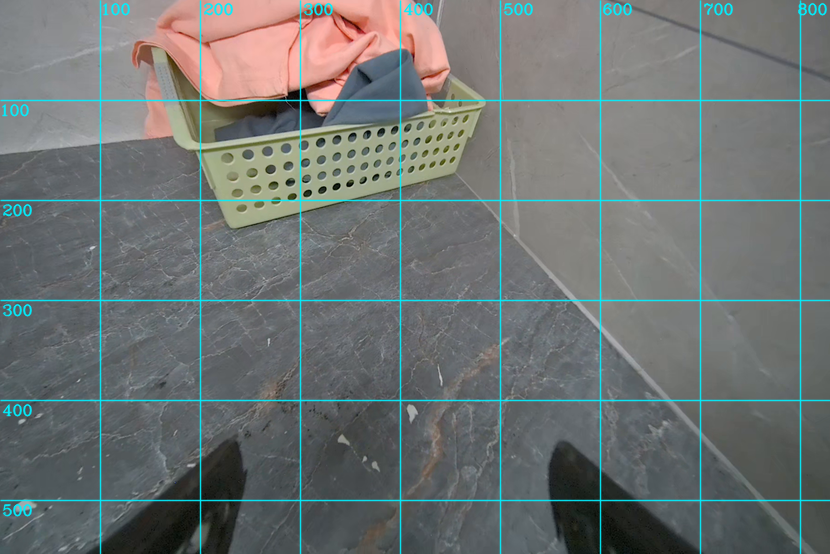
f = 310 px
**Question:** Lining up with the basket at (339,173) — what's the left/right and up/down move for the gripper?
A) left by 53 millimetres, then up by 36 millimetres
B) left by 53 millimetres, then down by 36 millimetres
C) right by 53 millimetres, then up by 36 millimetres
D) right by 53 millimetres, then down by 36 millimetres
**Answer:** A) left by 53 millimetres, then up by 36 millimetres

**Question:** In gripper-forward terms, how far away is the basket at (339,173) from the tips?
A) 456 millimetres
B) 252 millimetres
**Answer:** B) 252 millimetres

